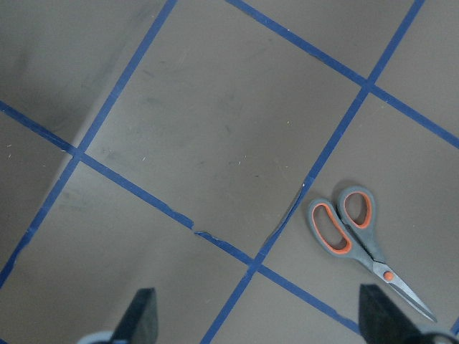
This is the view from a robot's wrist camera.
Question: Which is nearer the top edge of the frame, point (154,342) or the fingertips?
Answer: the fingertips

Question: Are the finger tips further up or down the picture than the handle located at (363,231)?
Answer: down

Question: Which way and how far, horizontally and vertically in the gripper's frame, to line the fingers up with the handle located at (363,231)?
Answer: right by 13.3 centimetres; down by 2.8 centimetres

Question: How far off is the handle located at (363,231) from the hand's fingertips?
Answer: approx 24.8 centimetres

